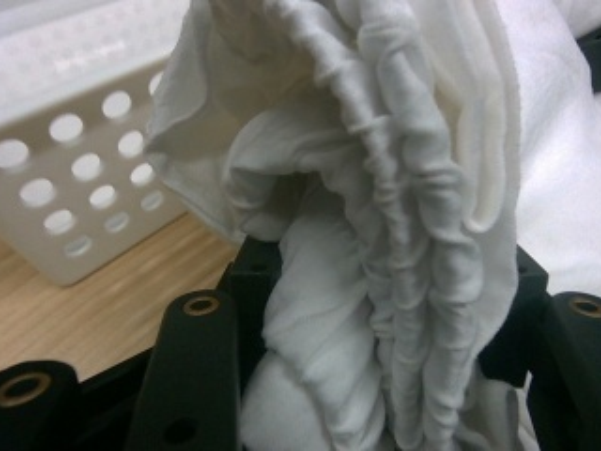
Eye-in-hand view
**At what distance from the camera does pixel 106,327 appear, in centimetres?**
15.4

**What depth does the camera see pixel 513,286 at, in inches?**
2.5

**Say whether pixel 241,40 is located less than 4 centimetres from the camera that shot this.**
no

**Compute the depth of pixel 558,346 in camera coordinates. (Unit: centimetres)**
6.2

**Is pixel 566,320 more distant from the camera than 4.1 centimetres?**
yes

